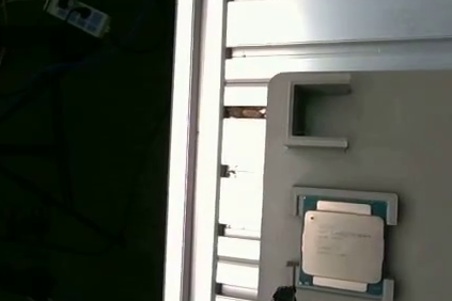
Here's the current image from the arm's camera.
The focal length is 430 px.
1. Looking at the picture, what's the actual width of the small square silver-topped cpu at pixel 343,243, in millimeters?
About 44 millimeters
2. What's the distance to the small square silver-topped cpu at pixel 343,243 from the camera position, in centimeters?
About 24.4 centimeters
